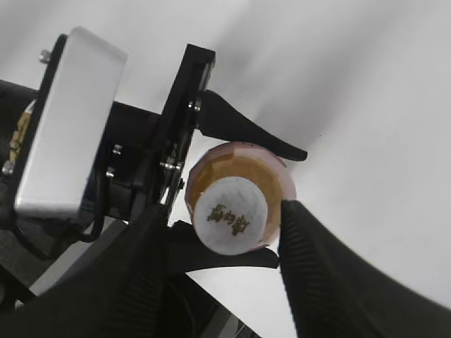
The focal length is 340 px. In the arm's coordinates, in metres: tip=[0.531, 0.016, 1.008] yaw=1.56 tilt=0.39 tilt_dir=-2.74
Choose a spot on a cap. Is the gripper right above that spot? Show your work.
Cap: at (232, 215)
Going straight down, the gripper lands at: (229, 217)
Gap right in the picture ≈ 0.001 m
Gap up in the picture ≈ 0.001 m
Picture right, in the arm's axes = (cos(yaw), sin(yaw)) = (cos(1.56), sin(1.56)) = (0.011, 1.000)
Picture up, in the arm's axes = (-sin(yaw), cos(yaw)) = (-1.000, 0.011)
Move = gap right × picture right + gap up × picture up = 0.001 × (0.011, 1.000) + 0.001 × (-1.000, 0.011) = (-0.001, 0.001) m
Goal = tip + move = (0.531, 0.016) + (-0.001, 0.001) = (0.530, 0.017) m
Distance to move = √((-0.001)² + 0.001²) = 0.001 m
Lined up (within 0.02 m)? 0.001 < 0.02, so yes
